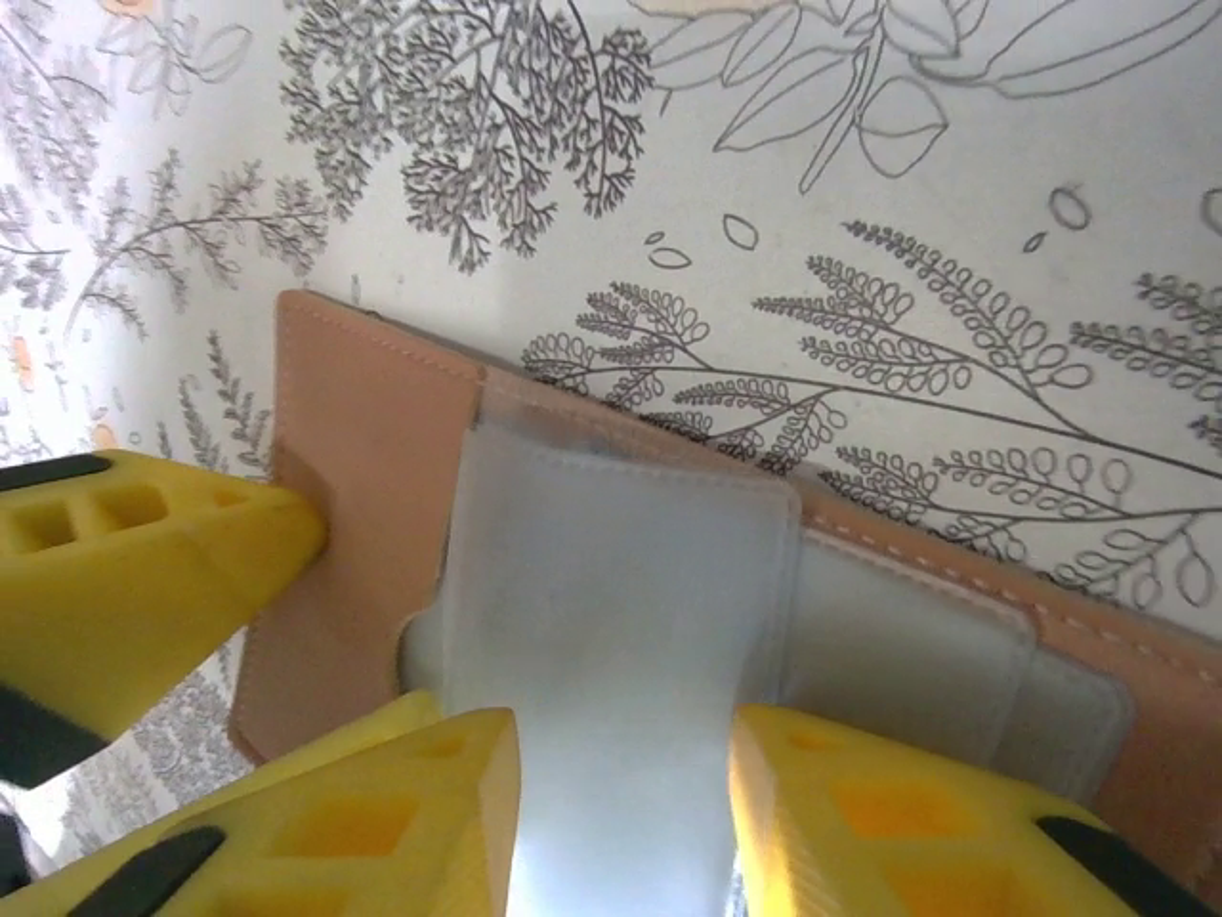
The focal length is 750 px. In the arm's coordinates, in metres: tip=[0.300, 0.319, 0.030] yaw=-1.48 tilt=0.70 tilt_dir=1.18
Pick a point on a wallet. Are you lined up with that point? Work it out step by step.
Wallet: at (930, 644)
Going straight down, the gripper lands at: (668, 711)
Error right in the picture: about 0.033 m
Error up in the picture: about 0.015 m
Picture right, in the arm's axes = (cos(yaw), sin(yaw)) = (cos(-1.48), sin(-1.48)) = (0.091, -0.996)
Picture up, in the arm's axes = (-sin(yaw), cos(yaw)) = (0.996, 0.091)
Move = error right * picture right + error up * picture up = 0.033 * (0.091, -0.996) + 0.015 * (0.996, 0.091) = (0.018, -0.032) m
Goal = tip + move = (0.300, 0.319) + (0.018, -0.032) = (0.318, 0.287) m
Length of the move = sqrt(0.018^2 + (-0.032)^2) = 0.037 m
Lined up (within 0.02 m)? 0.037 >= 0.02, so no
